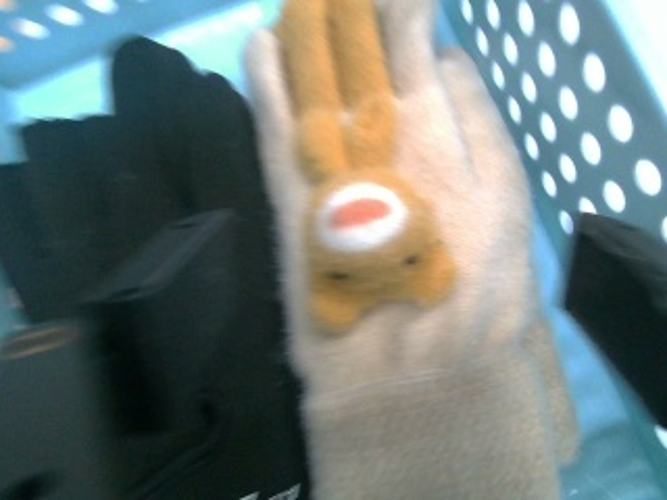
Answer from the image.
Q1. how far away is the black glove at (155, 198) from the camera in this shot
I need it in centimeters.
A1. roughly 15.2 cm

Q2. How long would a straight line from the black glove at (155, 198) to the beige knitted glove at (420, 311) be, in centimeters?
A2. roughly 9.3 cm

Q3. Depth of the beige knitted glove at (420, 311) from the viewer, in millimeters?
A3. roughly 128 mm

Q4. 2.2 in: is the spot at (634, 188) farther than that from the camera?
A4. yep

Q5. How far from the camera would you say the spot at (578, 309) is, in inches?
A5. roughly 3.5 in

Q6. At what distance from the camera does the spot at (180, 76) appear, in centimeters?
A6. roughly 17.3 cm

